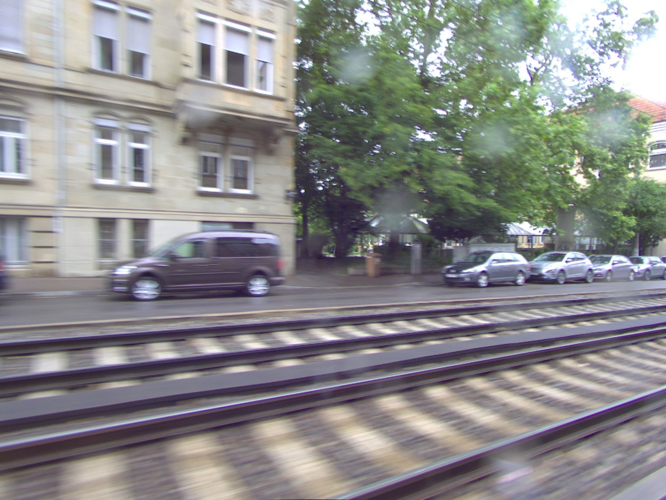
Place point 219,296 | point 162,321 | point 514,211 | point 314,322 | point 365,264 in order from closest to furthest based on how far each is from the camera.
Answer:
point 162,321 → point 314,322 → point 219,296 → point 365,264 → point 514,211

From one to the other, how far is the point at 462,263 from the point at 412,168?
4307 millimetres

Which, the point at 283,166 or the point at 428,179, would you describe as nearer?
the point at 428,179

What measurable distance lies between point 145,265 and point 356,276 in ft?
31.9

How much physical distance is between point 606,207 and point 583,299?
20025 mm

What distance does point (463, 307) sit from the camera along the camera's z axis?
957 cm

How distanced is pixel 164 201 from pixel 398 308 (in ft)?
32.0

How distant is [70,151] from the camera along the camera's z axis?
510 inches

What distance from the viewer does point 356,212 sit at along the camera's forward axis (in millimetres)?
19779

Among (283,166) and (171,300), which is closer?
(171,300)

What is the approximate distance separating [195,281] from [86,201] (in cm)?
566

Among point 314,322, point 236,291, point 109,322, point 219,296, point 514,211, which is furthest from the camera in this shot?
point 514,211

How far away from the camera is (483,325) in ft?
24.7

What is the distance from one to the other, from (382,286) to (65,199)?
11072 mm

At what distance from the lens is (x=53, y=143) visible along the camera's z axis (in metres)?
12.7

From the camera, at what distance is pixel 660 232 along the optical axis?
1407 inches

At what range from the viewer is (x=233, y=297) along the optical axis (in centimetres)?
1068

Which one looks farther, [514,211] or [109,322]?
[514,211]

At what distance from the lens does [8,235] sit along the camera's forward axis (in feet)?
40.8

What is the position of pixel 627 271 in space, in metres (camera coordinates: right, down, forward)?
(16.97, 1.22, 24.29)

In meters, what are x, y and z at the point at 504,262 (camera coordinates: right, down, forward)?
(7.29, 0.53, 17.79)

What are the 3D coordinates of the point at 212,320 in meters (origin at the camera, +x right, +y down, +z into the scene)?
(-2.07, 1.16, 6.90)

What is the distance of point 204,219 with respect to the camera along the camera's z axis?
15.4 metres
